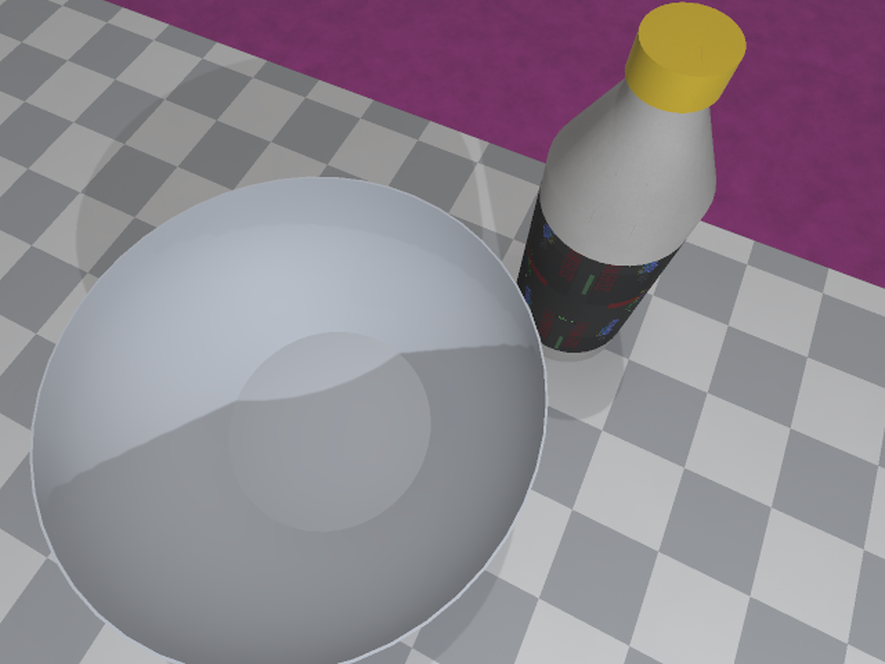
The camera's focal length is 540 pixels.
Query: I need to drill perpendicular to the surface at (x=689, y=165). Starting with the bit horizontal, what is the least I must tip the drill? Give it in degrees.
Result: 27°
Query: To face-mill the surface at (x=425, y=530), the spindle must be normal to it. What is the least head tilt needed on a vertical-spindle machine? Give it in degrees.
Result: 44°
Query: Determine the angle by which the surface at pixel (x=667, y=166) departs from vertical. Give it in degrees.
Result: 27°
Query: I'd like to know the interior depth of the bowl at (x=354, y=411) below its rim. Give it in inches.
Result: 2.9 inches
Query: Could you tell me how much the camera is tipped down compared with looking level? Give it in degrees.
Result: 67°
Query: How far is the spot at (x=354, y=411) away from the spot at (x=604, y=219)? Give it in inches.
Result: 6.6 inches
